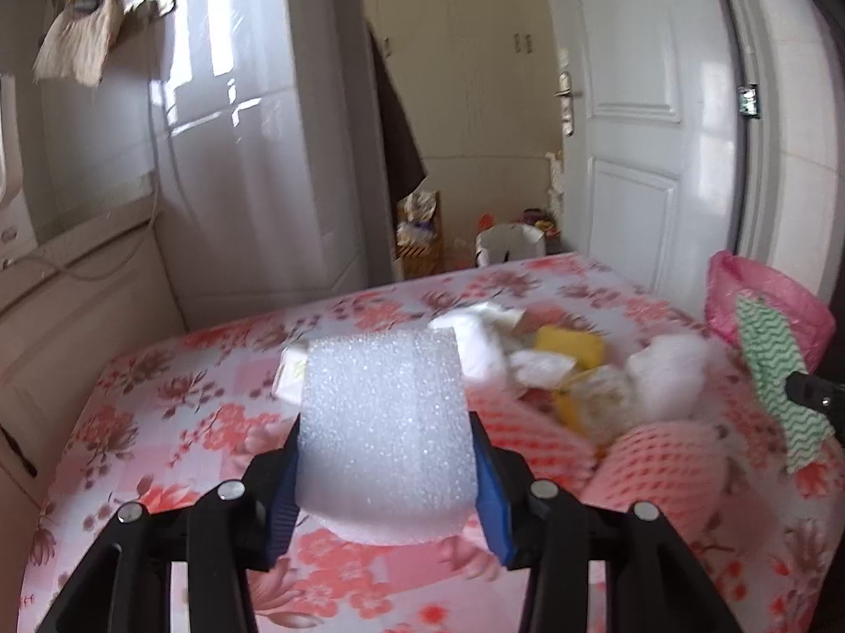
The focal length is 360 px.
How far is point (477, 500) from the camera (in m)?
0.091
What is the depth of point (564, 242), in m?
1.539
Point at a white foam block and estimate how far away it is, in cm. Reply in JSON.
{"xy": [385, 429], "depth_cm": 9.9}
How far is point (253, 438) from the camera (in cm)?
28.5
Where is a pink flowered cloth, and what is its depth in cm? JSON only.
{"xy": [359, 626], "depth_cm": 14.9}
